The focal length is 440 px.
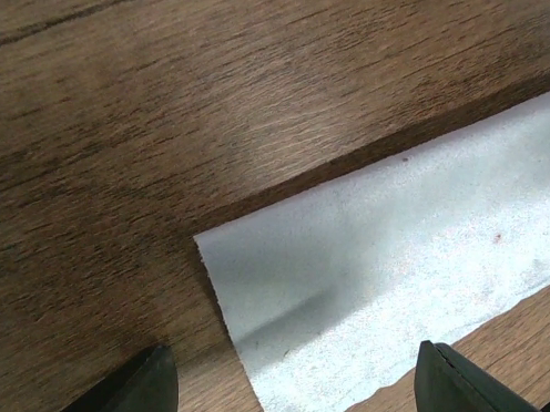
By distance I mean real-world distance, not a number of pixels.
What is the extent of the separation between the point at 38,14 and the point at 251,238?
55 mm

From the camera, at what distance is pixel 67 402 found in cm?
9.2

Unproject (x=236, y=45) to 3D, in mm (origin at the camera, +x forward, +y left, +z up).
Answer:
(83, 7, 30)

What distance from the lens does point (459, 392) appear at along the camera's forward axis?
6.9 cm

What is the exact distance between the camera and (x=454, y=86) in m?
0.104

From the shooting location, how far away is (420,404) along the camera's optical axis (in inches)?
3.58

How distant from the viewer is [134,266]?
8.8 centimetres

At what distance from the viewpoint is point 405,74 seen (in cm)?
9.8

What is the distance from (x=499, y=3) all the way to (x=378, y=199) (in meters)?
0.056

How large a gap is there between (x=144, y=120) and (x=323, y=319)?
0.063 metres

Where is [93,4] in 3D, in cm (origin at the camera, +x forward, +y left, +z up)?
(7.3, 3.0, 3.3)

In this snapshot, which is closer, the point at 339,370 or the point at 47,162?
the point at 47,162

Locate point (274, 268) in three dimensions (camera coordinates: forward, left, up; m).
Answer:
(0.099, 0.000, -0.014)

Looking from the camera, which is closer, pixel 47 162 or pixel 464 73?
pixel 47 162

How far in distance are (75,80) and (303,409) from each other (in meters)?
0.094

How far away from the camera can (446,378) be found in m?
0.075

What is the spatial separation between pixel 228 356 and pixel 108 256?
0.124 ft

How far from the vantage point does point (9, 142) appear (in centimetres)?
7.4

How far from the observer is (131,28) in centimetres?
7.6

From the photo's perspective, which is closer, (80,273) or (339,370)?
(80,273)

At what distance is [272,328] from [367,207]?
1.44 inches
